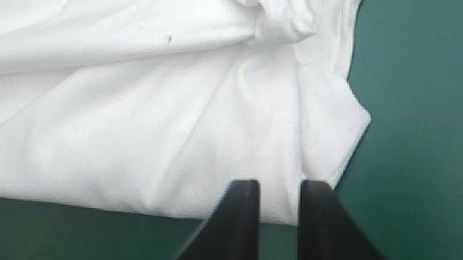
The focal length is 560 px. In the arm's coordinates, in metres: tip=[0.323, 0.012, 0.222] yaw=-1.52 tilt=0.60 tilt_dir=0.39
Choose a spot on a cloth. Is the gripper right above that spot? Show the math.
Cloth: pixel (104, 66)
Going straight down, the gripper lands at: (339, 202)
Error right in the image ≈ -0.122 m
Error up in the image ≈ 0.066 m
Image right, in the arm's axes = (cos(yaw), sin(yaw)) = (cos(-1.52), sin(-1.52)) = (0.051, -0.999)
Image up, in the arm's axes = (-sin(yaw), cos(yaw)) = (0.999, 0.051)
Move = error right × image right + error up × image up = -0.122 × (0.051, -0.999) + 0.066 × (0.999, 0.051) = (0.060, 0.125) m
Target = tip + move = (0.323, 0.012) + (0.060, 0.125) = (0.383, 0.137) m
Distance to move = √(0.060² + 0.125²) = 0.139 m
Lined up (within 0.02 m)? 0.139 ≥ 0.02, so no
